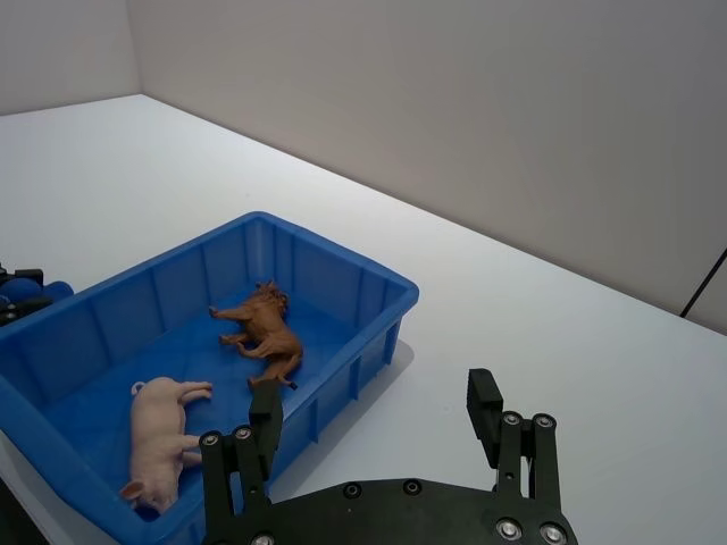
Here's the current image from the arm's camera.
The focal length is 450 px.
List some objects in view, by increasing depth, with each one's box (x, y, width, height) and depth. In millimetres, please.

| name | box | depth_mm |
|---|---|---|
| pink toy pig | [120, 377, 92, 136] | 267 |
| blue plastic bin | [0, 212, 418, 333] | 310 |
| brown toy lion | [209, 280, 94, 109] | 356 |

